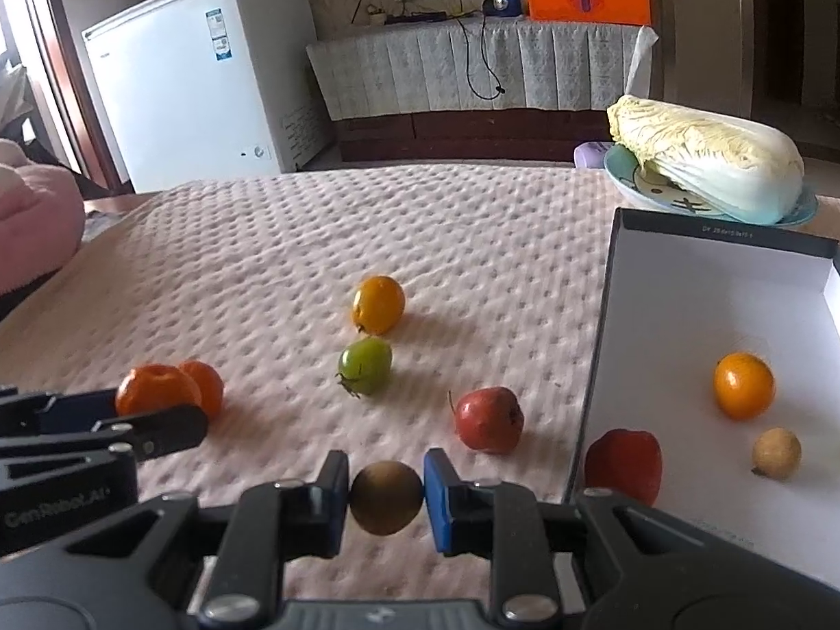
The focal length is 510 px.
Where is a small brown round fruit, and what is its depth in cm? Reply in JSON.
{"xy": [388, 492], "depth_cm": 12.2}
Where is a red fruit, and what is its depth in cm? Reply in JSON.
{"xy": [486, 415], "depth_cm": 21.9}
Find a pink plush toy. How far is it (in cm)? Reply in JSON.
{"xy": [11, 226], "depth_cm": 42.3}
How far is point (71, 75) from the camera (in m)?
1.772
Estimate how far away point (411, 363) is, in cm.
29.2
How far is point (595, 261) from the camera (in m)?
0.340
